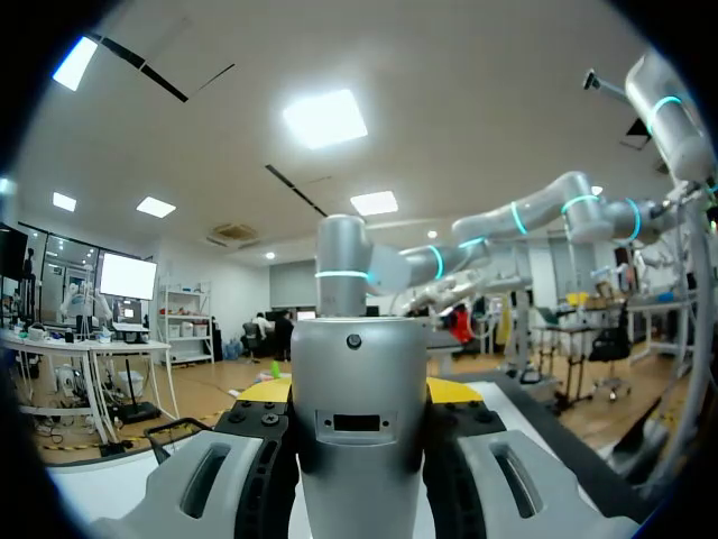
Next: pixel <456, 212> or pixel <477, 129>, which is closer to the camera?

Pixel <477, 129>.

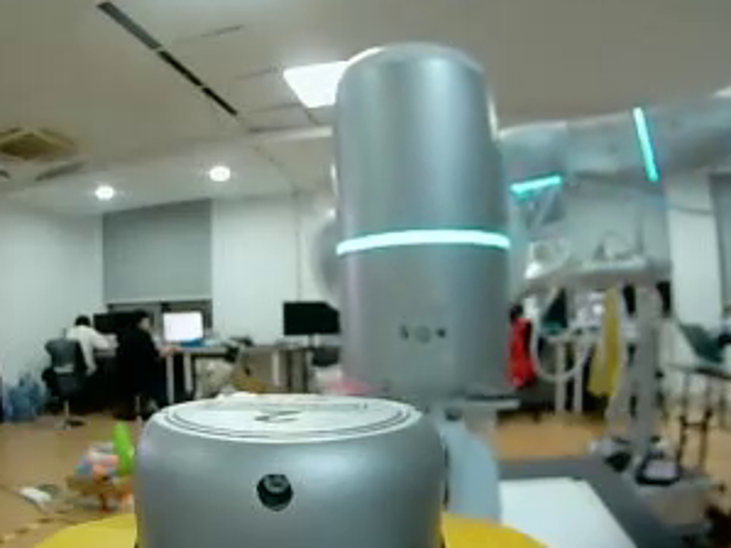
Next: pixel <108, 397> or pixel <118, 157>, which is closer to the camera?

Pixel <118, 157>.

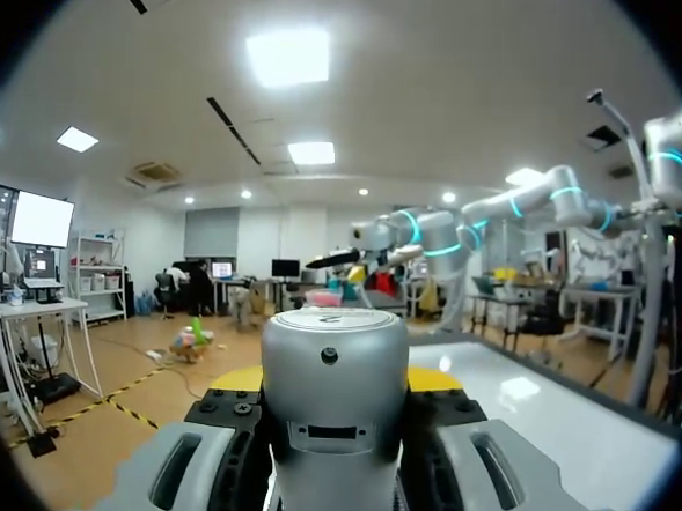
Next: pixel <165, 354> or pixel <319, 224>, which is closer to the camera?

Pixel <165, 354>.

